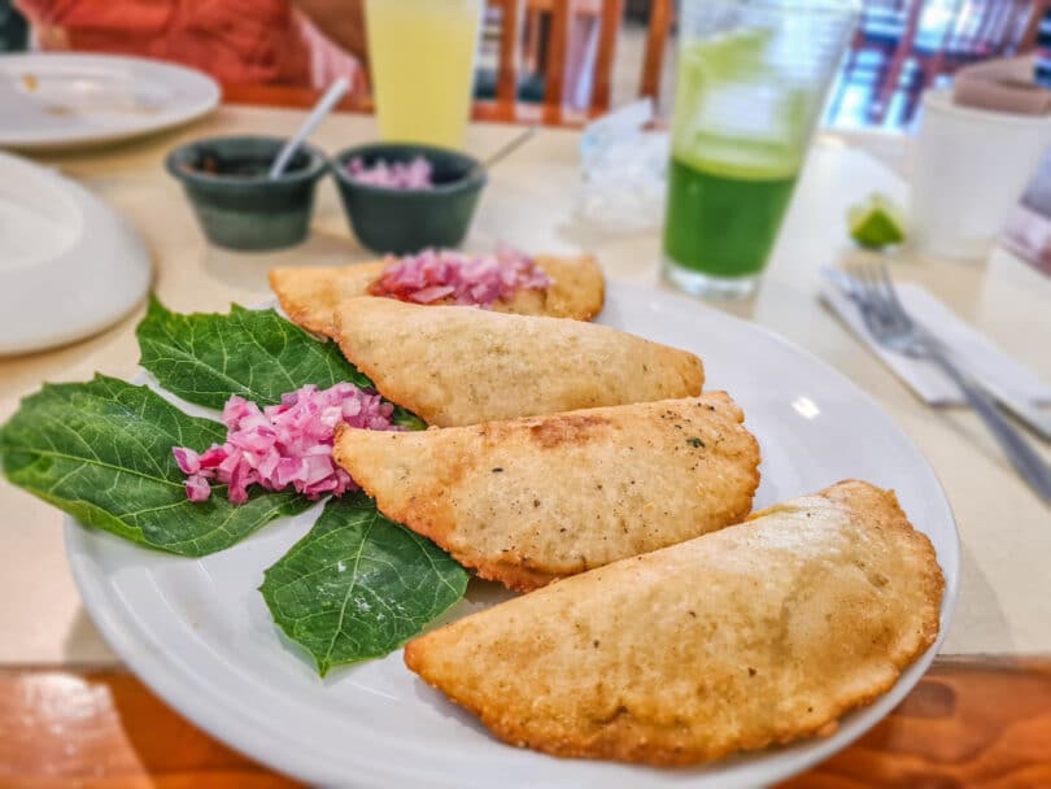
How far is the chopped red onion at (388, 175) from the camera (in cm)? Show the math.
Endpoints: (347, 174), (431, 172)
Real size ≈ 4.9 cm
Apparent size = sqrt((431 - 347)^2 + (174 - 172)^2) = 84 px
Focal length ≈ 780 px
Distance from the camera = focal length * real size / apparent size = 780 * 4.9 / 84 = 45.5 cm
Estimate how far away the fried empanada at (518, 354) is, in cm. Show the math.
Endpoints: (340, 349), (704, 389)
Real size ≈ 13.1 cm
Apparent size = sqrt((704 - 340)^2 + (389 - 349)^2) = 366 px
Distance from the camera = focal length * real size / apparent size = 780 * 13.1 / 366 = 27.9 cm
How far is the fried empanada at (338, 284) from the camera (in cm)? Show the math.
Endpoints: (278, 303), (605, 282)
Real size ≈ 14.0 cm
Apparent size = sqrt((605 - 278)^2 + (303 - 282)^2) = 328 px
Distance from the camera = focal length * real size / apparent size = 780 * 14.0 / 328 = 33.3 cm
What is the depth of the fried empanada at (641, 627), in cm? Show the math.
Endpoints: (461, 708), (932, 545)
Real size ≈ 11.8 cm
Apparent size = sqrt((932 - 461)^2 + (708 - 545)^2) = 498 px
Distance from the camera = focal length * real size / apparent size = 780 * 11.8 / 498 = 18.5 cm
